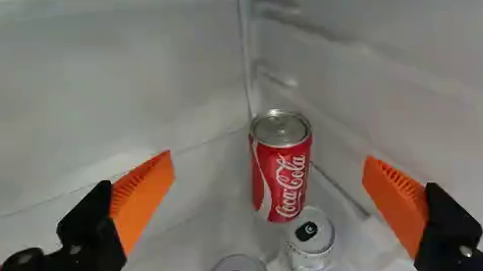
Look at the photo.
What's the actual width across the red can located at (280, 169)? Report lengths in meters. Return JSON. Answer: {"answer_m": 0.051}
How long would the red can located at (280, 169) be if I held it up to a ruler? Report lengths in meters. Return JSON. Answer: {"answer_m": 0.112}
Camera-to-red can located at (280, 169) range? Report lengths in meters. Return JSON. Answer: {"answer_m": 0.206}
